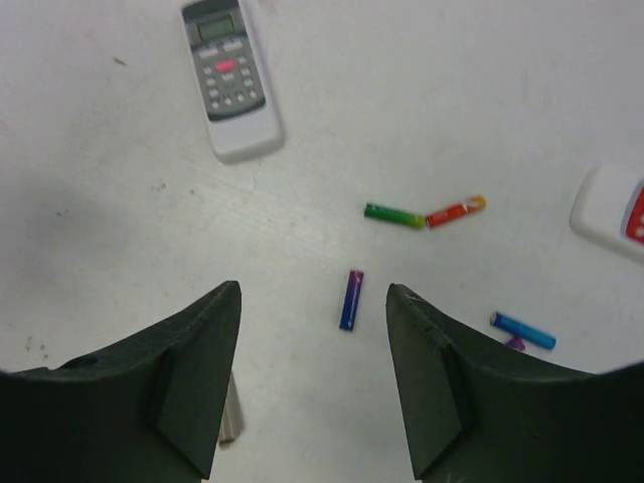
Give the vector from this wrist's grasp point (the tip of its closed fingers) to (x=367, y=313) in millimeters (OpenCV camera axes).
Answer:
(37, 33, 134)

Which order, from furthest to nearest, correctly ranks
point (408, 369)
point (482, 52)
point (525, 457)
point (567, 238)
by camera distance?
point (482, 52) > point (567, 238) > point (408, 369) > point (525, 457)

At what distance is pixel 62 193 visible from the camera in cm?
30.8

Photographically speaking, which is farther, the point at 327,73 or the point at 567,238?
the point at 327,73

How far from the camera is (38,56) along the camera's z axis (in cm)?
32.4

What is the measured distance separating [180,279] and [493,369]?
0.264 meters

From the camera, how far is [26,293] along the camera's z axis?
299mm

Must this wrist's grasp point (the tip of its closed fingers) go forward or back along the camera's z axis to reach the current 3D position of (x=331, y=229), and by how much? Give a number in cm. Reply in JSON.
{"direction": "forward", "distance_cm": 14.3}

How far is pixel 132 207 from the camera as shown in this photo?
0.995 ft

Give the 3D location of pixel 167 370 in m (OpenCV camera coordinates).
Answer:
(-0.030, 0.026, 0.077)

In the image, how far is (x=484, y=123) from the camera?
0.971ft

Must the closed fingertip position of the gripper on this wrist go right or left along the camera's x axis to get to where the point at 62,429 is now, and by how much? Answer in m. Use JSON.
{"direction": "left", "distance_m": 0.030}

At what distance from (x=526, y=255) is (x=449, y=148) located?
9.5 cm

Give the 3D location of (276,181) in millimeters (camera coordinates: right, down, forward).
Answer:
(-33, -44, 299)

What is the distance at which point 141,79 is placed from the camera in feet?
1.039

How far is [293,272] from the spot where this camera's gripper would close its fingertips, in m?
0.142

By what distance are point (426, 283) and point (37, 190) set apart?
308mm

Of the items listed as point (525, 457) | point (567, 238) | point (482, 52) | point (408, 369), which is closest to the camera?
point (525, 457)

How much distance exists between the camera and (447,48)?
0.305 meters

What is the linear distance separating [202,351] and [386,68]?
0.900 ft

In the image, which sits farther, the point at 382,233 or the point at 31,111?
the point at 31,111

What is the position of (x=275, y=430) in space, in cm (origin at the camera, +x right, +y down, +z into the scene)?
(-3.1, 13.3, 27.6)

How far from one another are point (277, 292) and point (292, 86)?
16.0 centimetres

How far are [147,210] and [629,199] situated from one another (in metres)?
0.345

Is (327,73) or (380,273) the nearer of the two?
(380,273)

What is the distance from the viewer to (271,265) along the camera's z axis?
0.291 metres

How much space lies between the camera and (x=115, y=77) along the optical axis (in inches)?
12.53
